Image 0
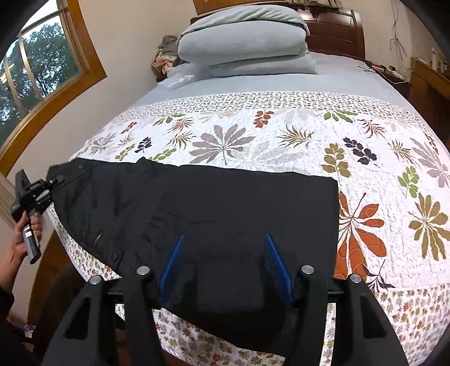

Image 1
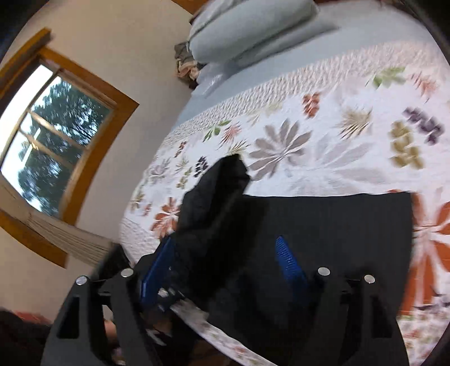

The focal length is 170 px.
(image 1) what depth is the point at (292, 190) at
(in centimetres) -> 28.7
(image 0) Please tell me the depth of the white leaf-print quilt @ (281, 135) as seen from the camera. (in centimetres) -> 37.7
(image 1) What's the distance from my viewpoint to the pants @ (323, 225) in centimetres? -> 15.5
